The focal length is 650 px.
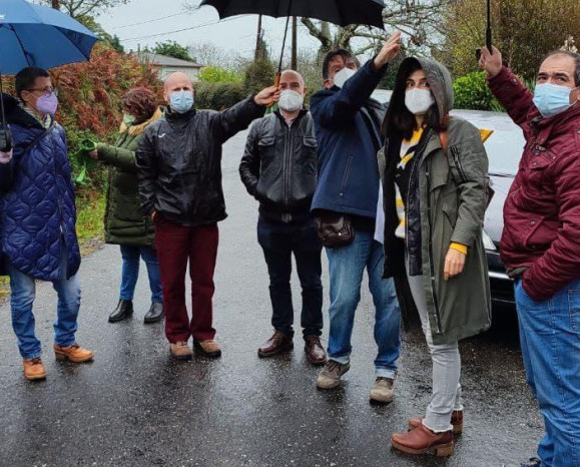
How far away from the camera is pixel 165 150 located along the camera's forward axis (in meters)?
4.18

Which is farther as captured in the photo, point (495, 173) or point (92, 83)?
point (92, 83)

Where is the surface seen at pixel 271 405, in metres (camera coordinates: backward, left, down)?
(-3.86, 0.11, 0.98)

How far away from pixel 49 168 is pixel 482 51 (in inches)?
103

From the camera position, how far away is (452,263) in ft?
10.0

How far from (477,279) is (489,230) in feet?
5.43

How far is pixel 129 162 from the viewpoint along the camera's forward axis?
4.51 m

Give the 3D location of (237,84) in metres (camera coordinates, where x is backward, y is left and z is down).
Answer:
(-32.87, 2.69, -7.70)

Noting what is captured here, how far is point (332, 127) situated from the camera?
3.74 meters

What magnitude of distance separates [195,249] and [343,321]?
113 cm

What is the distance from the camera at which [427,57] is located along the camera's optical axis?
3127 millimetres

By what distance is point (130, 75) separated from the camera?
563 inches

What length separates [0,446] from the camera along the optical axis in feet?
11.1

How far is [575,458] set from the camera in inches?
108

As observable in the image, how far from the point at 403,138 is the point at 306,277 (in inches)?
55.6

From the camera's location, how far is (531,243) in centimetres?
273

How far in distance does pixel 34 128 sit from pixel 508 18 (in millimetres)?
9744

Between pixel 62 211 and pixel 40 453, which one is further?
pixel 62 211

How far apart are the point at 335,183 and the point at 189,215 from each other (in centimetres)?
105

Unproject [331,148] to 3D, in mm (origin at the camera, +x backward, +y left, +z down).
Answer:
(-3802, -241, -502)

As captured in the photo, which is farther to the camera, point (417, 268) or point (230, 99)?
point (230, 99)

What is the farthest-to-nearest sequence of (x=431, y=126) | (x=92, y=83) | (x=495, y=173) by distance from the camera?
(x=92, y=83)
(x=495, y=173)
(x=431, y=126)

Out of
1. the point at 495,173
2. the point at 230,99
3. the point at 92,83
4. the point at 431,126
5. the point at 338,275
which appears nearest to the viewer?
the point at 431,126
